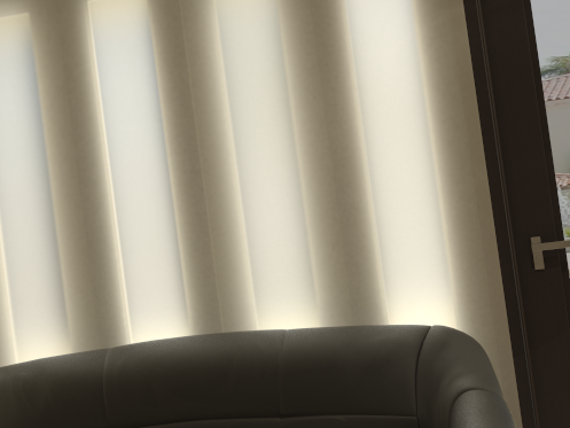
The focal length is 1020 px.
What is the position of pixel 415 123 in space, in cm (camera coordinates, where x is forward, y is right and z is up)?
(415, 53, 37)

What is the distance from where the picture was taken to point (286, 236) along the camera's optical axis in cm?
425

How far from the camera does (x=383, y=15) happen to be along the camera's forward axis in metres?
4.16

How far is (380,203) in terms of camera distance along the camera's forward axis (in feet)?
13.7

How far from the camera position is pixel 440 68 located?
163 inches

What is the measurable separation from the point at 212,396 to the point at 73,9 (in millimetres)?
1766

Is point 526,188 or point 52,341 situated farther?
point 52,341

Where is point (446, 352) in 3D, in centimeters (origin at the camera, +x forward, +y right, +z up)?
(386, 60, -52)

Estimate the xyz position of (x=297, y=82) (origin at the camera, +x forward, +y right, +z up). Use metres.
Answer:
(4.22, 0.05, 0.55)

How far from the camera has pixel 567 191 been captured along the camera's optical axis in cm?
415

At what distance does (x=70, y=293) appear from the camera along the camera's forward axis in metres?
4.40

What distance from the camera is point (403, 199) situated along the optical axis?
13.7 ft

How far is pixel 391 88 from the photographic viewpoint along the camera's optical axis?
4.16 meters

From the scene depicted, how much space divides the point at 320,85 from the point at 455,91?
546mm

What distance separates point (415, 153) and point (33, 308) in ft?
5.84

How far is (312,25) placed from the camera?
13.8ft

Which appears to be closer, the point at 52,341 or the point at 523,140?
the point at 523,140

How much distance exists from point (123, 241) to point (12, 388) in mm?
763

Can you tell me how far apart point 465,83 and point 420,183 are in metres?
0.44

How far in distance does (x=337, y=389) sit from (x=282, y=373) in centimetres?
21
